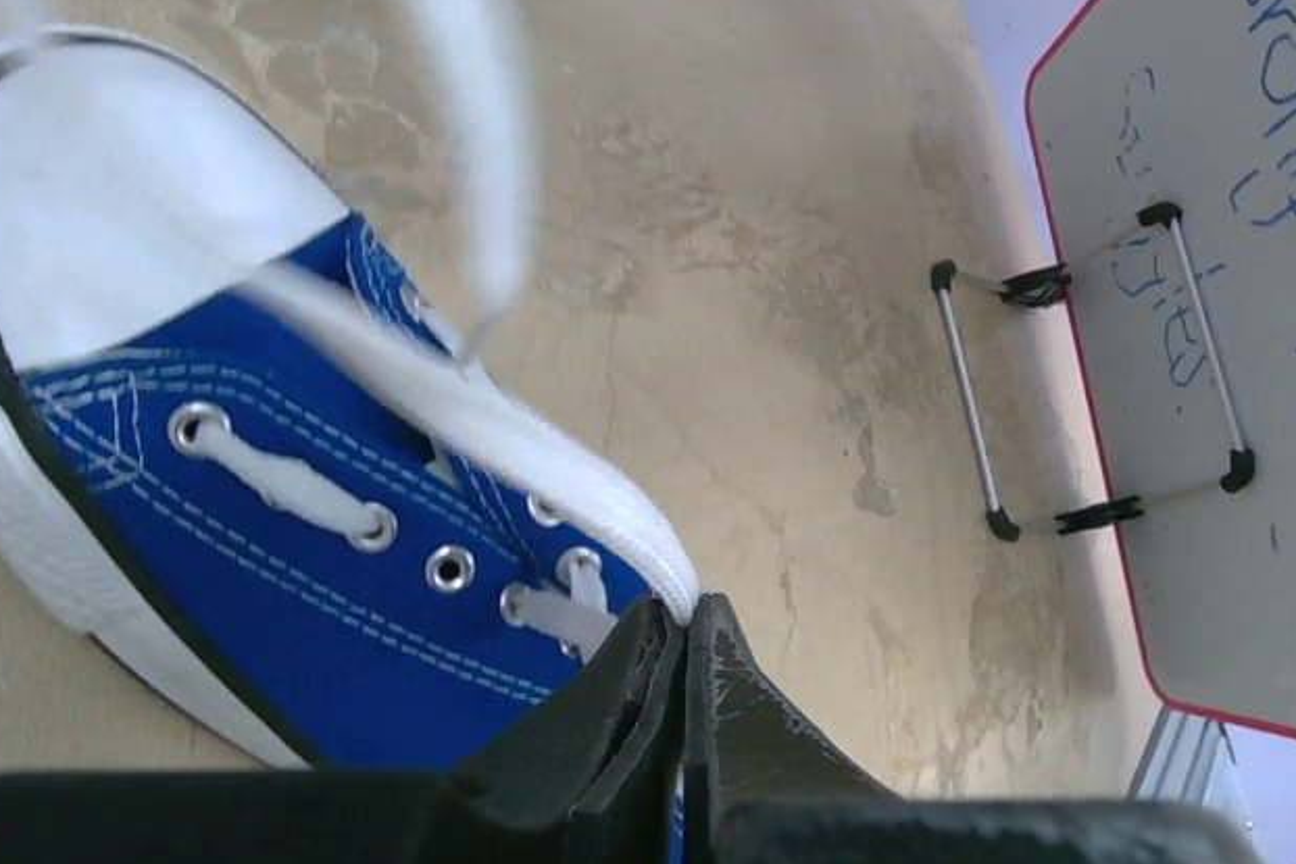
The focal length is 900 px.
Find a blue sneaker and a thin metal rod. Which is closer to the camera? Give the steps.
Blue sneaker: pixel (207, 415), depth ≈ 15.3 cm
Thin metal rod: pixel (955, 342), depth ≈ 49.7 cm
Comparison: 15.3 < 49.7
Closer to the camera: blue sneaker
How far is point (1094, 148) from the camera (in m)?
0.52
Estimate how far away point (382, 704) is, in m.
0.17
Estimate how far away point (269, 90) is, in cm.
21.9
